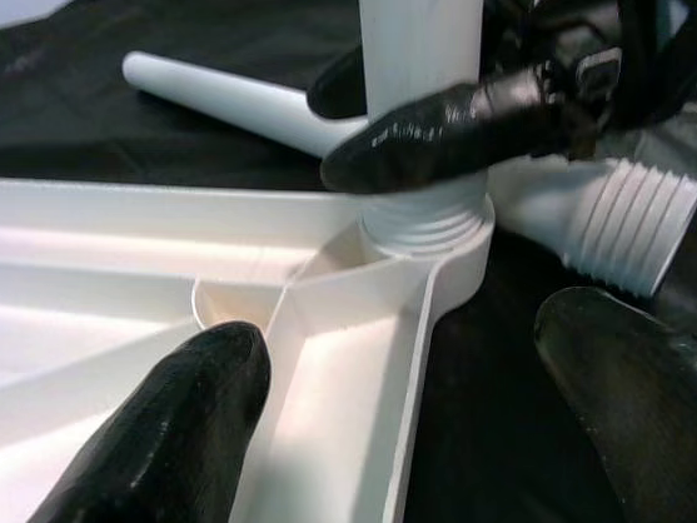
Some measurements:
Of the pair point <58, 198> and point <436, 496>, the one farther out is point <58, 198>.
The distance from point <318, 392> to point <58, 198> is 18.0 cm.
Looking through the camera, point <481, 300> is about 21.4 cm away.
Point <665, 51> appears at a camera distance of 14.1 cm.
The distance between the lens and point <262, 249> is 25.4 cm.
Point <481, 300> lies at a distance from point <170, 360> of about 15.9 cm.
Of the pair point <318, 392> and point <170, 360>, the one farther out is point <318, 392>.
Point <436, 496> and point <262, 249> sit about 14.2 cm from each other.
